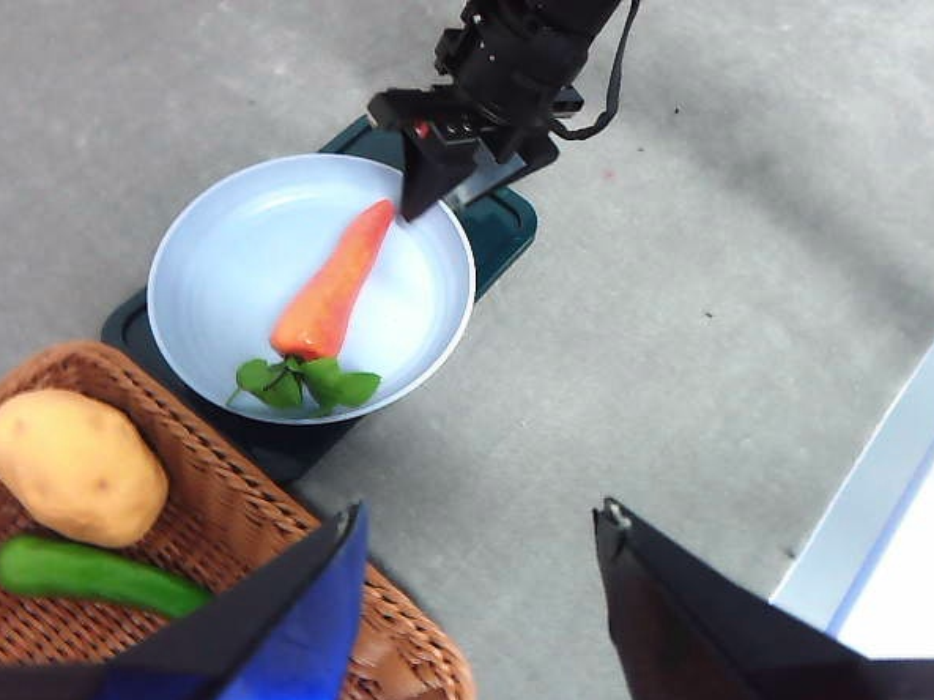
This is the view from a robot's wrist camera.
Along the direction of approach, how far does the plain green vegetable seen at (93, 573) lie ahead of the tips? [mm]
193 millimeters
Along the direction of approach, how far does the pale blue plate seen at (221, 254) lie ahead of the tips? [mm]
376 millimeters
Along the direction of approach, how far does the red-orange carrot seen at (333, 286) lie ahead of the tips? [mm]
327 millimeters
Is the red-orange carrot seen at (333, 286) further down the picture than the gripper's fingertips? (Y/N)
N
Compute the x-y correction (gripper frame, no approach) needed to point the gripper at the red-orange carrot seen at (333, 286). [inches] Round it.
4 inches to the left and 1 inch down
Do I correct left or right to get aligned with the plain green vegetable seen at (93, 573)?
left
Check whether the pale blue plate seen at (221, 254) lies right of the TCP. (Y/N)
N
